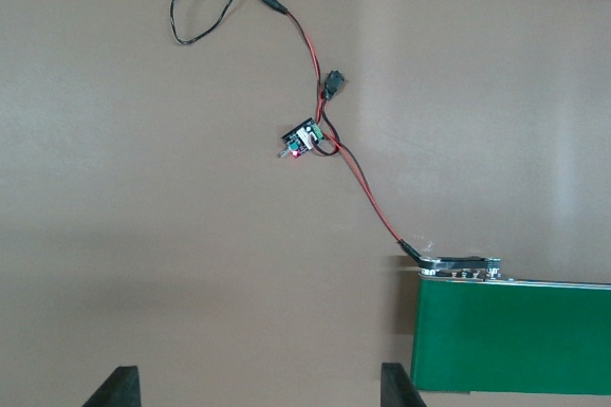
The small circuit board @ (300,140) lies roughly 0.431 m from the fingertips.
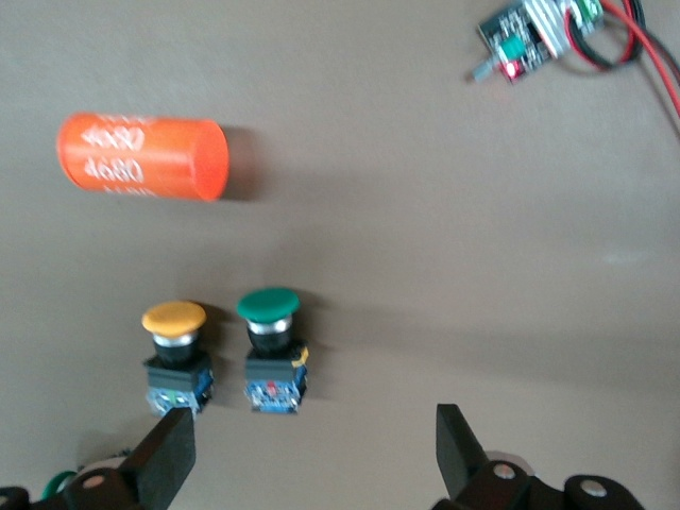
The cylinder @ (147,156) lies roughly 0.164 m from the fingertips.
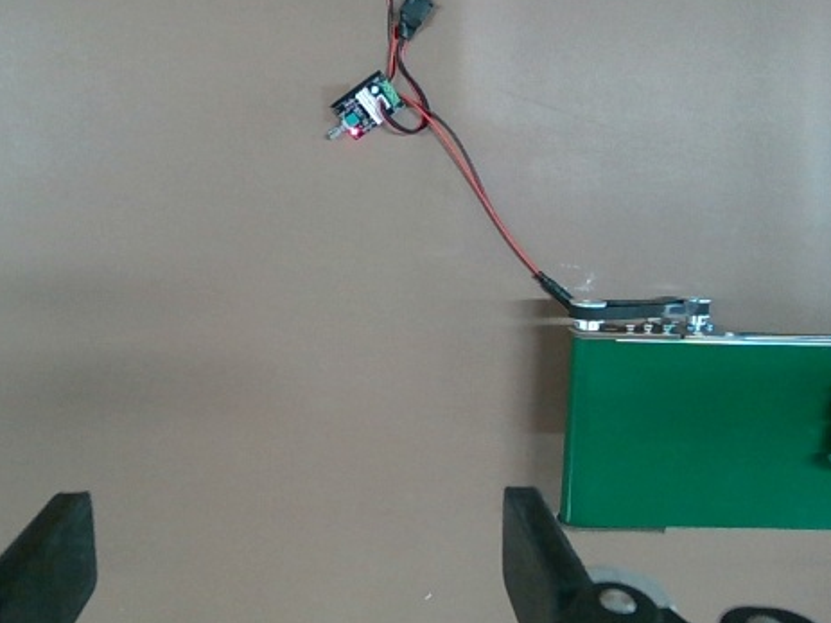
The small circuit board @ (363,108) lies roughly 0.436 m from the fingertips.
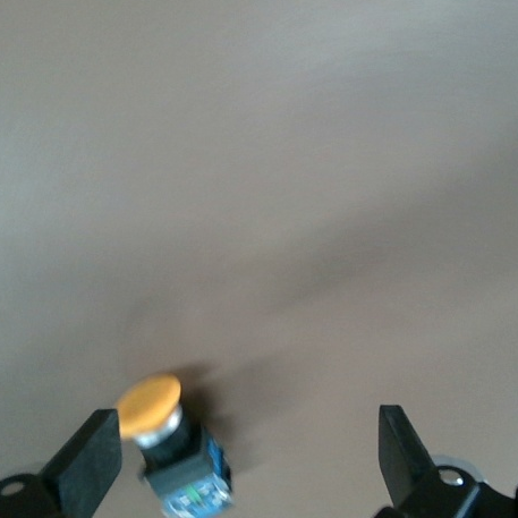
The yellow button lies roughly 0.086 m from the fingertips.
